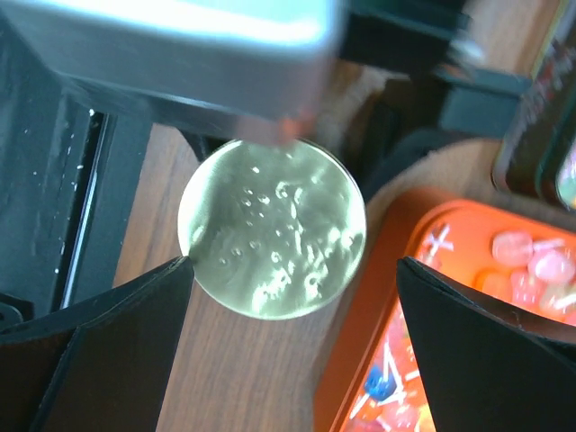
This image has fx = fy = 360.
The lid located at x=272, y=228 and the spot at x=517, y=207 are 15.8 centimetres apart.
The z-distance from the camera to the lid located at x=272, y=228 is 15.3 centimetres.
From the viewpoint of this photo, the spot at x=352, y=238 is 15.4 centimetres away.
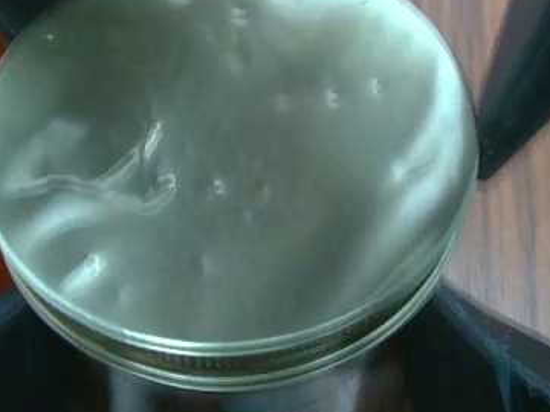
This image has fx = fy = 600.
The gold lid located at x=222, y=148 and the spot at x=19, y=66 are 4.0 centimetres apart.
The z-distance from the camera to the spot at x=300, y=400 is 14.0 centimetres.
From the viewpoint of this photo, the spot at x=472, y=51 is 19.2 centimetres away.
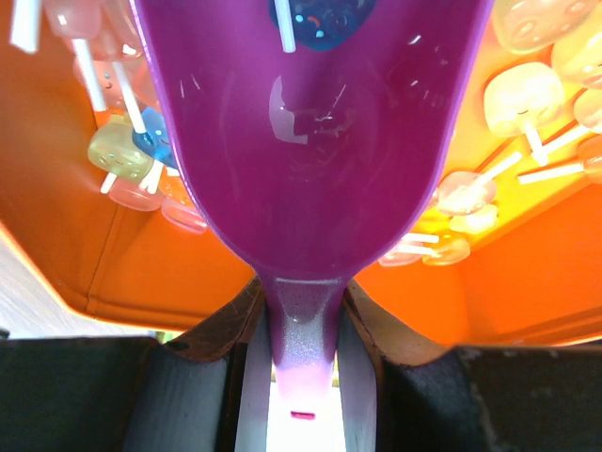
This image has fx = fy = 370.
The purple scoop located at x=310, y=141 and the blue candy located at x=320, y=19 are 2.7 centimetres apart.
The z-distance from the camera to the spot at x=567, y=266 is 14.0 centimetres.
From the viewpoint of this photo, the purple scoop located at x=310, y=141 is 9.2 centimetres away.
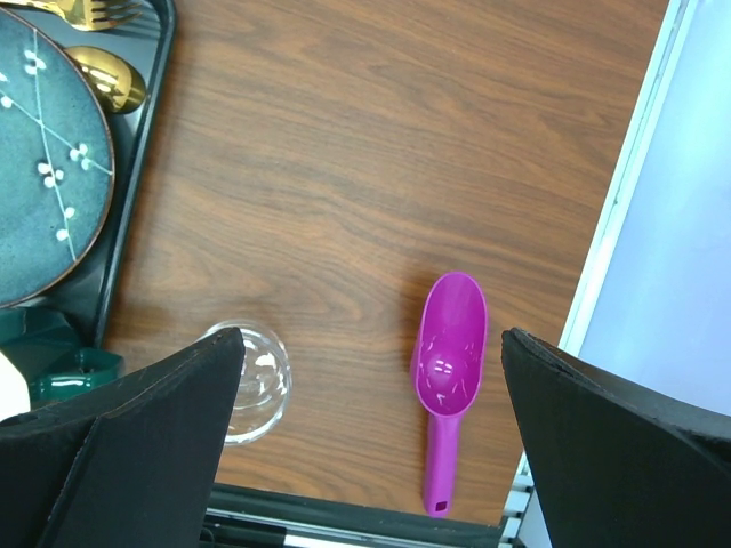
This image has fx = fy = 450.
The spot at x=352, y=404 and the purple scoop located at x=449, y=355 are 9.7 centimetres apart.
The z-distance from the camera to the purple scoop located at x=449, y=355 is 39.1 centimetres.
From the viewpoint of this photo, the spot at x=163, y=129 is 34.3 centimetres away.
